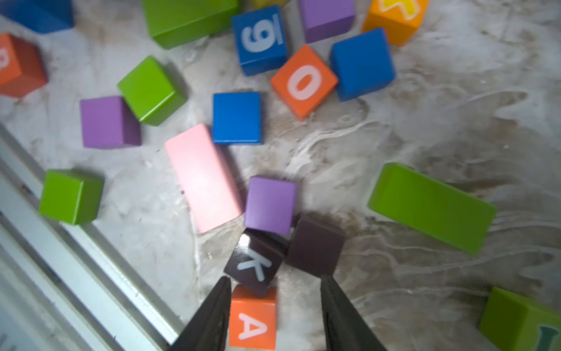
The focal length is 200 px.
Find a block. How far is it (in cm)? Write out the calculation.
Location: (419, 201)
Opposite edges: (421, 231), (442, 183)
Size in pixels = √((442 − 421)² + (231 − 183)²) = 52 px
Actual size ≈ 2.8 cm
Distance from the camera = focal length × actual size / size in pixels = 200 × 2.8 / 52 = 10.8 cm
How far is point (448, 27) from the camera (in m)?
0.123
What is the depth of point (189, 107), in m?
0.138
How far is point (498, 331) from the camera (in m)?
0.114
